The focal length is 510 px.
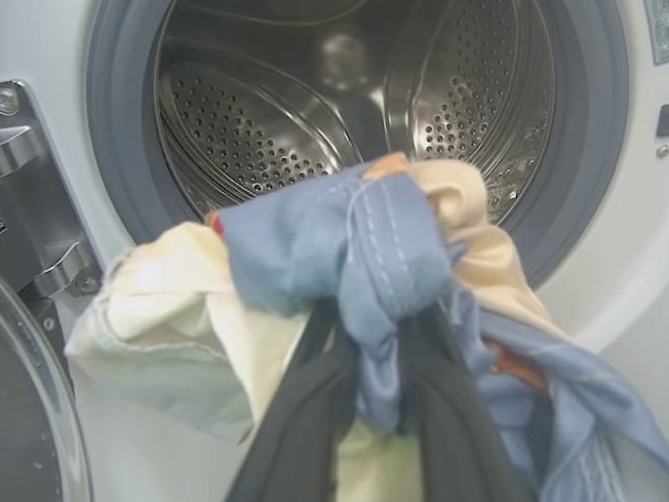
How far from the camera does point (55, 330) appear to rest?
0.299 metres

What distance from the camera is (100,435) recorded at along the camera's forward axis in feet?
1.280

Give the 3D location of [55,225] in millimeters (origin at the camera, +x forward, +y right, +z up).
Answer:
(308, -162, 15)

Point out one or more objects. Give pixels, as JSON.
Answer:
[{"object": "clothes", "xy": [339, 248]}]

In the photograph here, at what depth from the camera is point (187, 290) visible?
98 mm

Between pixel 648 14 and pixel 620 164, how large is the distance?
9.9 centimetres

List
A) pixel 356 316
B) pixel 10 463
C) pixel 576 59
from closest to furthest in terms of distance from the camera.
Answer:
pixel 356 316 → pixel 10 463 → pixel 576 59

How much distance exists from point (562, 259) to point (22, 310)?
1.075 feet

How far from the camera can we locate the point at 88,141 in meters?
0.291

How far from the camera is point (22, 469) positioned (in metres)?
0.206

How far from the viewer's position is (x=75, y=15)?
9.92 inches

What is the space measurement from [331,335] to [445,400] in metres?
0.020

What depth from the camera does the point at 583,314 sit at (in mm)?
382

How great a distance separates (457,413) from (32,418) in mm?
173

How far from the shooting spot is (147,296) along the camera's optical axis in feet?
0.330

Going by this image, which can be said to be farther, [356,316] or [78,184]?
[78,184]

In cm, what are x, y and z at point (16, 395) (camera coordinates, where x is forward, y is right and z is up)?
(18.4, -10.7, -4.9)

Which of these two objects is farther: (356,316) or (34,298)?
(34,298)
